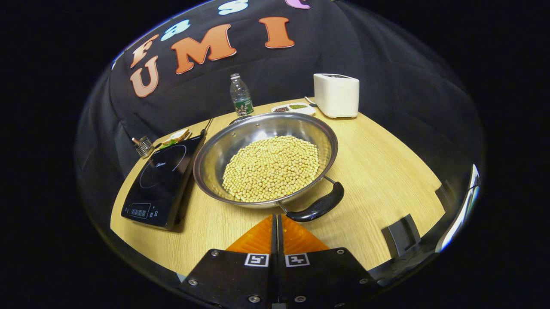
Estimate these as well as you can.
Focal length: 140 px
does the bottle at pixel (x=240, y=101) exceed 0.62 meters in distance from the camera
No
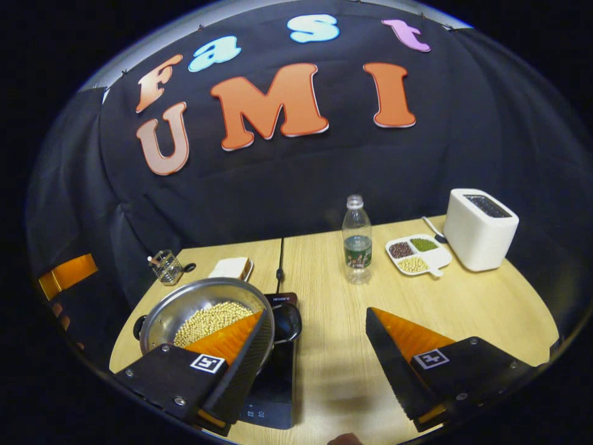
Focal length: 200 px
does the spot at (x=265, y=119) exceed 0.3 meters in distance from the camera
Yes
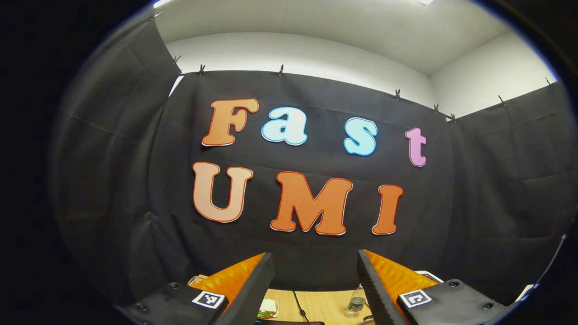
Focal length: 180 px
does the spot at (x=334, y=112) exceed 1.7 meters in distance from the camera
No
